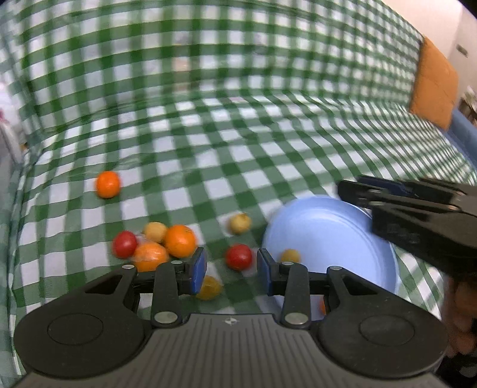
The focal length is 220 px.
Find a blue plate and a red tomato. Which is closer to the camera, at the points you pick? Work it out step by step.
Blue plate: at (330, 232), depth: about 29.4 cm
Red tomato: at (239, 253), depth: about 24.3 cm
Depths: 24.3 < 29.4
Answer: red tomato
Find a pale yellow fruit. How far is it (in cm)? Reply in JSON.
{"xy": [154, 231], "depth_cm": 24.7}
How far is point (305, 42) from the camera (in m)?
0.452
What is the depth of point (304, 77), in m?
0.528
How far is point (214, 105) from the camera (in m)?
0.448
